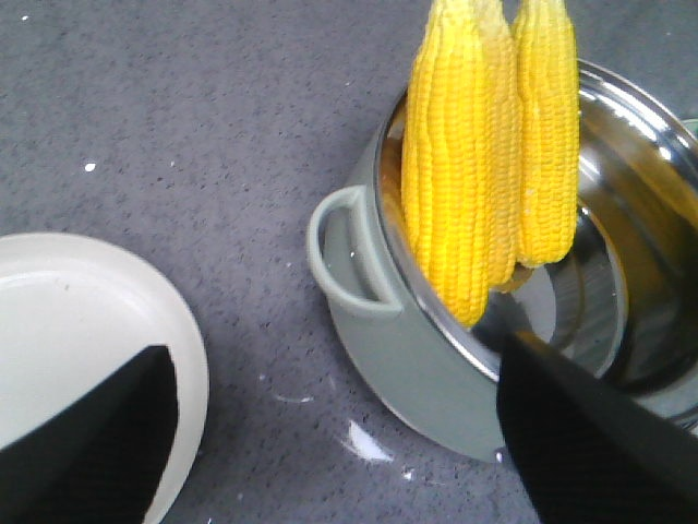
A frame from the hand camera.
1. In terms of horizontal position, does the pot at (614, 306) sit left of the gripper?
no
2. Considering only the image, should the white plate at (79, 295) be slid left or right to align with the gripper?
right
